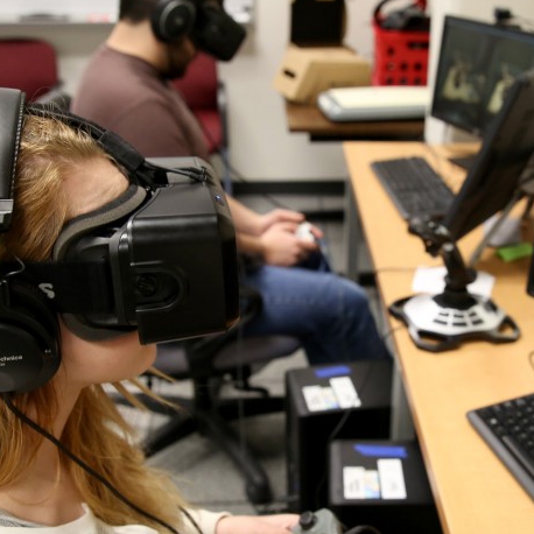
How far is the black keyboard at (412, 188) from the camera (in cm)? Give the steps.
Opposite edges: (372, 163), (447, 211)
Physical span ≈ 25.7 cm
Apparent span = √((447 − 372)² + (211 − 163)²) = 89 px
Focal length ≈ 760 px
Distance from the camera = focal length × physical span ÷ apparent span = 760 × 25.7 ÷ 89 = 219.5 cm
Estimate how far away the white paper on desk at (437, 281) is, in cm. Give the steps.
Opposite edges: (412, 279), (494, 283)
Physical span ≈ 18.1 cm
Apparent span = √((494 − 412)² + (283 − 279)²) = 82 px
Distance from the camera = focal length × physical span ÷ apparent span = 760 × 18.1 ÷ 82 = 167.8 cm
